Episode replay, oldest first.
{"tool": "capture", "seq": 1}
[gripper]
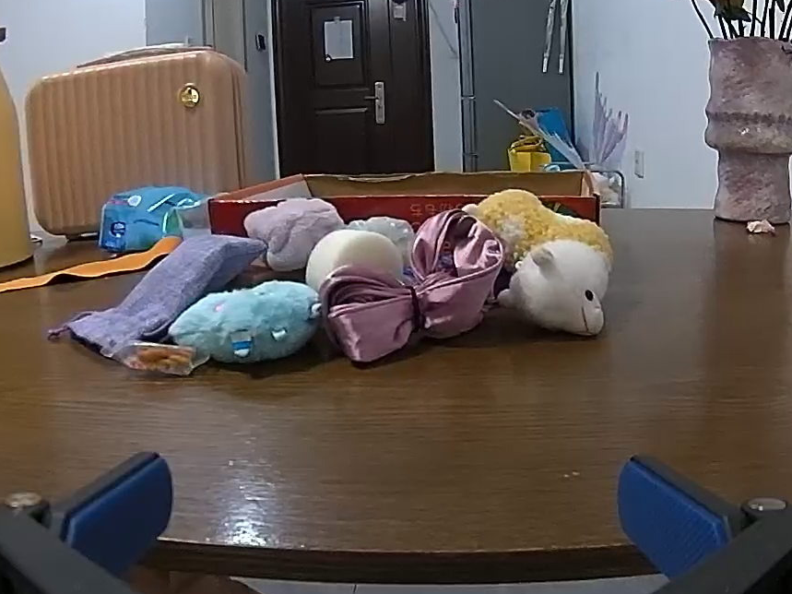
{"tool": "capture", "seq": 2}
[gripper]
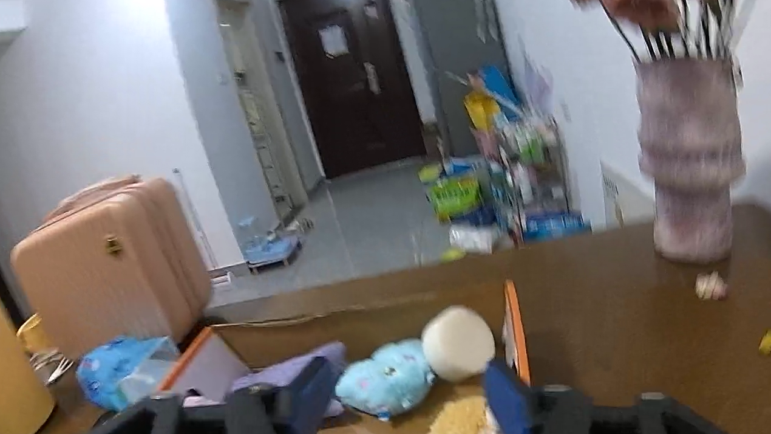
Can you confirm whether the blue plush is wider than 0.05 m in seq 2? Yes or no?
Yes
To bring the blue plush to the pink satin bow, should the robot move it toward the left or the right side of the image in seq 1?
right
